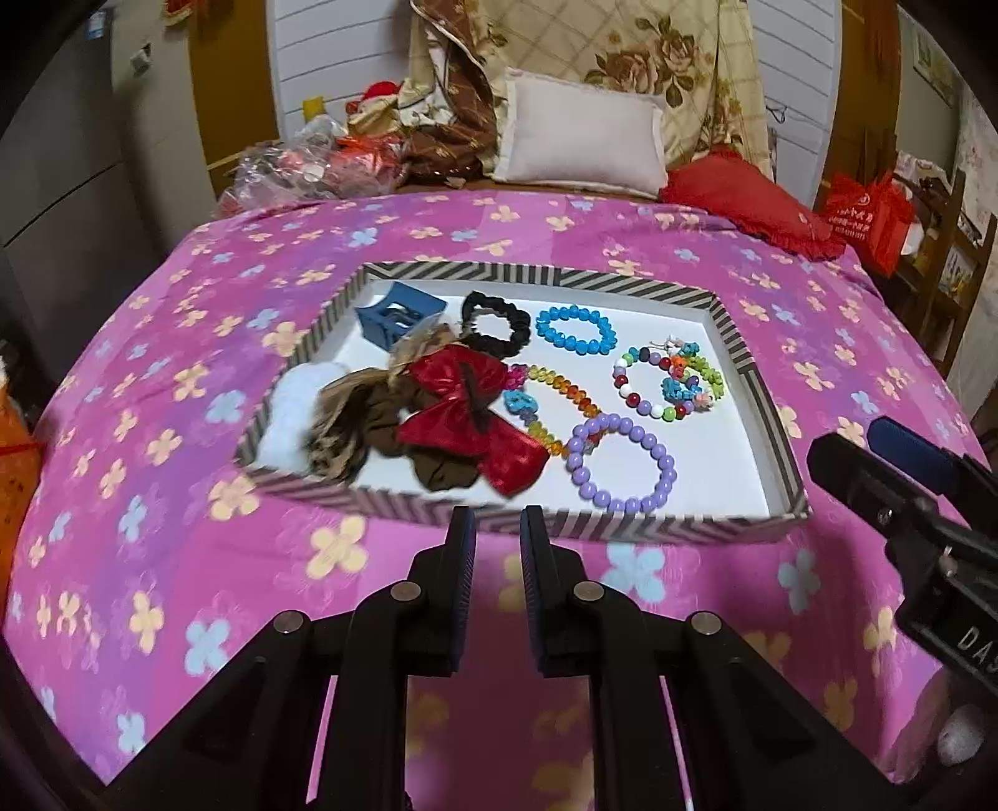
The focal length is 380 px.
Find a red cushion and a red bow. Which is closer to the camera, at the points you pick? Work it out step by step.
Red cushion: at (722, 184), depth ≈ 59.1 cm
Red bow: at (466, 378), depth ≈ 22.8 cm
Compare the depths: 22.8 < 59.1
Answer: red bow
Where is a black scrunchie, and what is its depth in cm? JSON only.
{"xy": [497, 347], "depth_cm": 27.5}
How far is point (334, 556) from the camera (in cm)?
18.8
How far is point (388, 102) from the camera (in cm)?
68.9
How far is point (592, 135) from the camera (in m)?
0.689
